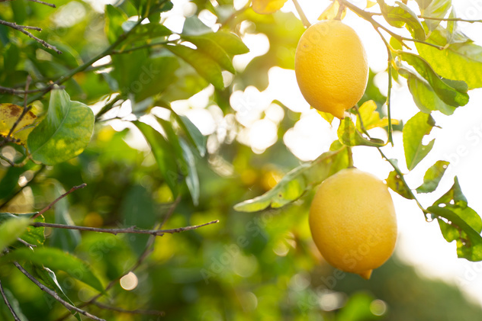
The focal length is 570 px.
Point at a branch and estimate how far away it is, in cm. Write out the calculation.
Pixel: (123, 229)
Endpoints: (30, 223), (216, 222)
Span in the image = sqrt((216 - 30)^2 + (223 - 222)^2) = 186 px
Actual span: about 12.8 cm
Distance = focal length * actual span / span in the image = 570 * 12.8 / 186 = 39.2 cm
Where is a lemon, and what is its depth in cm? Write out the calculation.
Pixel: (354, 221)
Endpoints: (345, 169), (364, 277)
Span in the image = sqrt((364 - 345)^2 + (277 - 169)^2) = 110 px
Actual span: about 8.7 cm
Distance = focal length * actual span / span in the image = 570 * 8.7 / 110 = 45.1 cm
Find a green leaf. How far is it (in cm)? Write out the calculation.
Pixel: (298, 181)
Endpoints: (237, 210), (347, 154)
Span in the image = sqrt((347 - 237)^2 + (210 - 154)^2) = 123 px
Actual span: about 10.7 cm
Distance = focal length * actual span / span in the image = 570 * 10.7 / 123 = 49.6 cm
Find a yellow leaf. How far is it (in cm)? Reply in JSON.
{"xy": [1, 122], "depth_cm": 42.7}
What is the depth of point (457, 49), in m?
0.433
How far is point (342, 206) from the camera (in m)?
0.441
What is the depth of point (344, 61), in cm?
42.1
